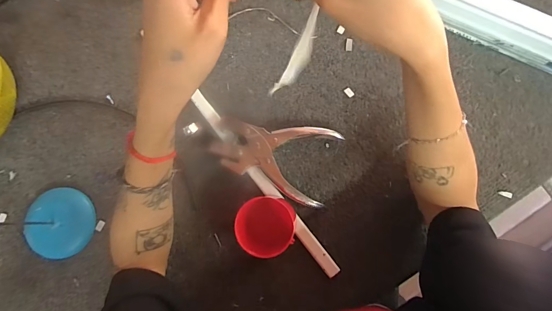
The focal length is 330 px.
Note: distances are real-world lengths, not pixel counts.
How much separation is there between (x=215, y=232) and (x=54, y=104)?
283 millimetres

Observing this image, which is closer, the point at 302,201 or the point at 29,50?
the point at 302,201

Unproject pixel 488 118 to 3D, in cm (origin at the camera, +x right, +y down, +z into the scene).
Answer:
(27.4, -4.7, 42.8)

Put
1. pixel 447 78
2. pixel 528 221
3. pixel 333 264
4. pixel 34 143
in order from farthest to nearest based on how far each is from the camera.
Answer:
pixel 528 221
pixel 34 143
pixel 333 264
pixel 447 78

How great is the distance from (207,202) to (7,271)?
25.8 centimetres

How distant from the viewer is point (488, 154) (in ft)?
1.38

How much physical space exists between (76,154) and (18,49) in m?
0.17

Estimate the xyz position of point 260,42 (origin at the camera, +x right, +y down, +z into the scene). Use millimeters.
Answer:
(-22, -159, 464)

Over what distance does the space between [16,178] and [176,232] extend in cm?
22.3

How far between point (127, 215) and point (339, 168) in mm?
251

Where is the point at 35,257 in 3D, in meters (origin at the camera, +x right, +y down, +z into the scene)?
(-0.294, 0.125, 0.406)

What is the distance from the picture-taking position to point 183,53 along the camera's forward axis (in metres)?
0.21

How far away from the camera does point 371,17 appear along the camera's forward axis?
20.8 cm

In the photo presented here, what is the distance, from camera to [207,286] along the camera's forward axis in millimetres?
402

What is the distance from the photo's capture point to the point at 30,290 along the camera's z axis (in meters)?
0.40

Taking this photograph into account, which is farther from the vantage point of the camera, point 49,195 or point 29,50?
point 29,50

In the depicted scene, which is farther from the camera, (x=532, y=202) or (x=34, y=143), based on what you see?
(x=532, y=202)

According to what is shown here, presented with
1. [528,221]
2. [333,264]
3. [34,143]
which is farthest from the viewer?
[528,221]

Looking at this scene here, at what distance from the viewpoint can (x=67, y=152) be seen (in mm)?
439

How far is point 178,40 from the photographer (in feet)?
0.69

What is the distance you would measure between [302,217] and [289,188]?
1.60 inches

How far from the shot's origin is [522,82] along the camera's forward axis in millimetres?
431

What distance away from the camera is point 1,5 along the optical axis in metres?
0.48
